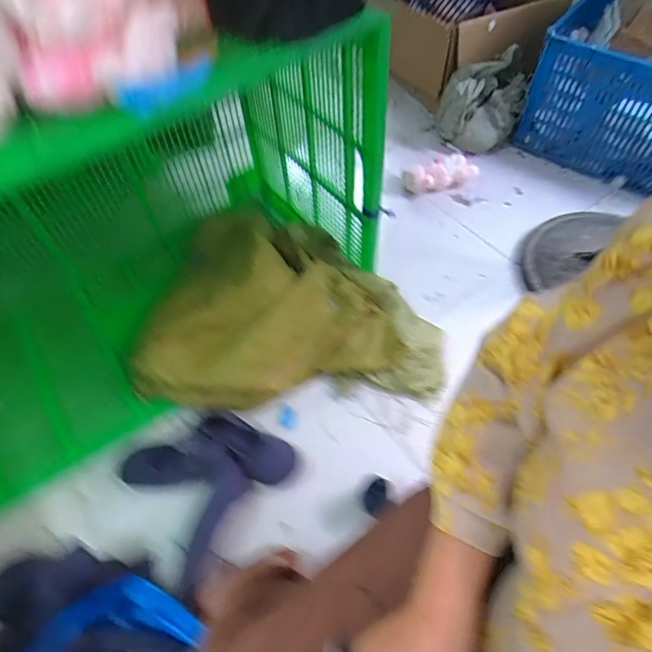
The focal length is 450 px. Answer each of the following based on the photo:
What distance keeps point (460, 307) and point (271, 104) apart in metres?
0.77

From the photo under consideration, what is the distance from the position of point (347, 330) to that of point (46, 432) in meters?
0.74

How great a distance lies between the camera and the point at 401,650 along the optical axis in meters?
0.33

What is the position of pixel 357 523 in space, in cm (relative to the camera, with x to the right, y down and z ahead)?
(6.4, 40.1, 91.0)

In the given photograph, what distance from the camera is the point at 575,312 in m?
0.27

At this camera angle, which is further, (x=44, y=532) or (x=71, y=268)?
(x=71, y=268)

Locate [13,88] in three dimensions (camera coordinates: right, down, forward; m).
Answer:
(-0.400, -0.304, 0.574)

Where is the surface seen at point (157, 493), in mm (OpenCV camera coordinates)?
(-354, 353, 942)

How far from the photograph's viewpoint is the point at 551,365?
28.7 centimetres

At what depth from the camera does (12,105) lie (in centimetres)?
58.1

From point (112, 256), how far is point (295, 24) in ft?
2.61

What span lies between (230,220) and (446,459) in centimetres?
110.2

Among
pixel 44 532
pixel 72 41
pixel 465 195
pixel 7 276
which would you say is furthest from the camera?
pixel 465 195

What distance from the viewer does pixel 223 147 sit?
1298 mm

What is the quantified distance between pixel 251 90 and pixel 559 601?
112.9 centimetres

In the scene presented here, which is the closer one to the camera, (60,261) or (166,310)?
(166,310)

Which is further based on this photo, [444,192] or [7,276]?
[444,192]

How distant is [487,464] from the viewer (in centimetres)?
36.1

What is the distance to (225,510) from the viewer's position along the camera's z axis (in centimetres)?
89.2

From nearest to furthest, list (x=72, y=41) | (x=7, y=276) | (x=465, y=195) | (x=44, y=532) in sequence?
(x=72, y=41)
(x=44, y=532)
(x=7, y=276)
(x=465, y=195)

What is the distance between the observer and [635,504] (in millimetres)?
232

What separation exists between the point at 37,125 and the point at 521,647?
78.7 centimetres

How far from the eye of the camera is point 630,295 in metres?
0.25
